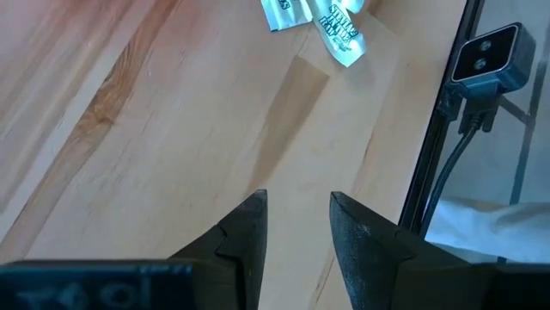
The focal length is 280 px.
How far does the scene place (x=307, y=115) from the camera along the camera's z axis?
201 mm

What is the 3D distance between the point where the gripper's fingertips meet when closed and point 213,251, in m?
0.053

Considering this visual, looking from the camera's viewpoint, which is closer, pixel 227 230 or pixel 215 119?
pixel 227 230

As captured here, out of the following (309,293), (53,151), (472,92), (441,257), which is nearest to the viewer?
(441,257)

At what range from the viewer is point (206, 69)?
0.178 meters

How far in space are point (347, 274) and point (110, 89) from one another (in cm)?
15.7

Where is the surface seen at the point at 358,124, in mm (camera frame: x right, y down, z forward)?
(64, -26, 217)

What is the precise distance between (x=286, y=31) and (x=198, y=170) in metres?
0.117

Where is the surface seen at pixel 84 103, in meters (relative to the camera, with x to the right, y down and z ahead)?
(-0.107, -0.030, 0.153)

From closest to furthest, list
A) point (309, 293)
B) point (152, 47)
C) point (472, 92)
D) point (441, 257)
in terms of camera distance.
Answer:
point (441, 257)
point (152, 47)
point (309, 293)
point (472, 92)

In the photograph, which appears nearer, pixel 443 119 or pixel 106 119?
pixel 106 119

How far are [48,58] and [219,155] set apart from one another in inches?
4.13

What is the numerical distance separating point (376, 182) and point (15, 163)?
0.227m

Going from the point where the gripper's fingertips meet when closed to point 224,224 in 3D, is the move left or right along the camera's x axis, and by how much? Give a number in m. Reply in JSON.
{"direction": "left", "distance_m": 0.024}

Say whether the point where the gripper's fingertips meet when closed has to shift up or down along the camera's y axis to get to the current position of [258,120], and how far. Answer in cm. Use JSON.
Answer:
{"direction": "up", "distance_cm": 4.4}

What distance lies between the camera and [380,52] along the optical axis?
0.230m

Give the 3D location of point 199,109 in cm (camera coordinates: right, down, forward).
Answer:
(-4.8, -3.0, 17.5)

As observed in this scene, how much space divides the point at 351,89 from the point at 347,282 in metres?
0.162

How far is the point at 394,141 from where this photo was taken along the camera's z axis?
0.748 ft

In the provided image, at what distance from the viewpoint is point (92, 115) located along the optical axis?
0.154 m

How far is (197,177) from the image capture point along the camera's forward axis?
0.171 m

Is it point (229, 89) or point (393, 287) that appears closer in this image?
point (393, 287)

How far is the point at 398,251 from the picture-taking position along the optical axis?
63 millimetres

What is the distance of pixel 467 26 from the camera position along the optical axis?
10.57 inches

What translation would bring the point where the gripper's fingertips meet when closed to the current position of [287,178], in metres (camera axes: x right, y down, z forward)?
(-0.003, -0.005, 0.083)

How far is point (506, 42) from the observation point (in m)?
0.211

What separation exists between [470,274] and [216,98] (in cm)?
16.4
